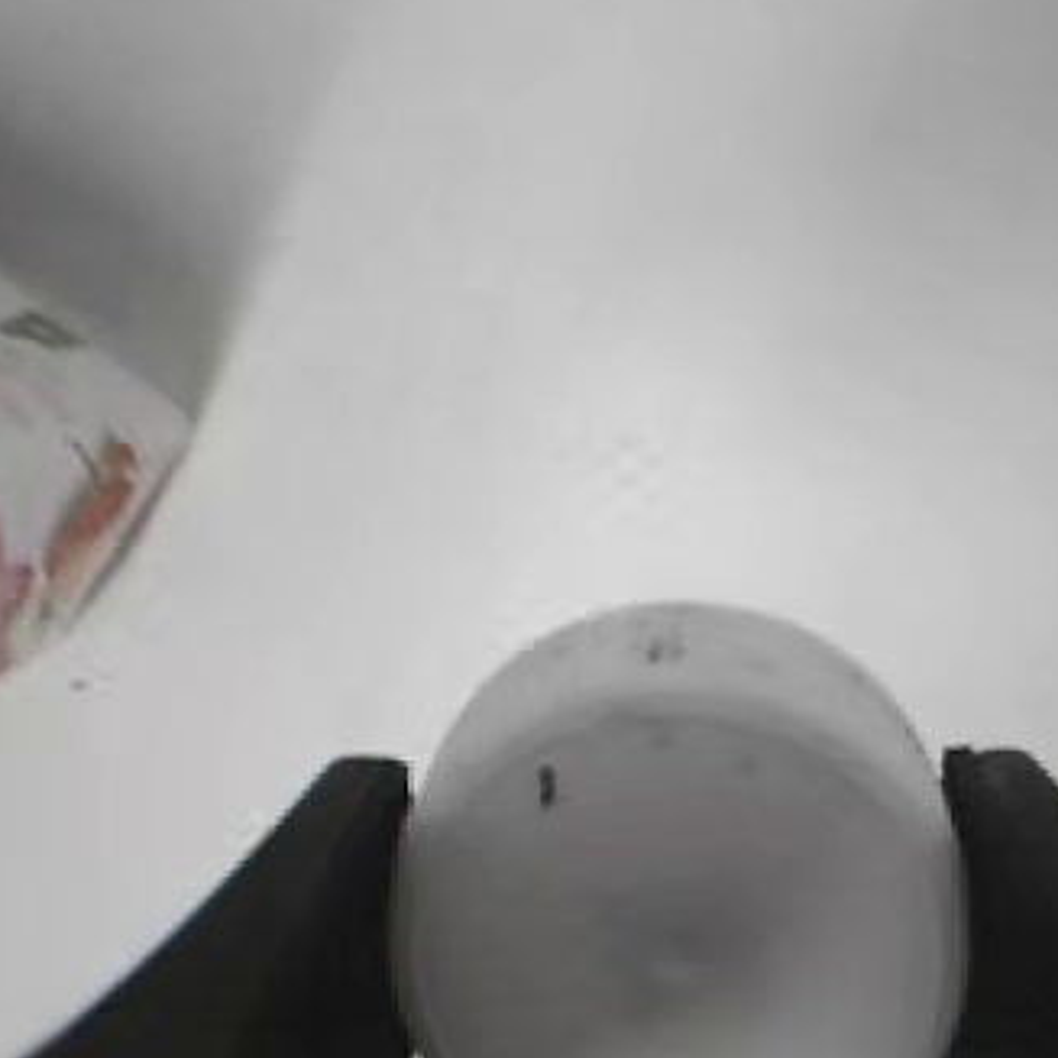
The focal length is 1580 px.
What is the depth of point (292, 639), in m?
0.27
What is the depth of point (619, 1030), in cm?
10.0
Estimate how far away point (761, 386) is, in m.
0.25
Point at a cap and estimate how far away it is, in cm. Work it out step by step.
Pixel: (681, 943)
Edges: (393, 905), (965, 905)
Apparent size = 965 - 393 = 572 px
Physical size ≈ 3.7 cm
Distance from the camera = focal length × physical size / apparent size = 1580 × 3.7 / 572 = 10.2 cm
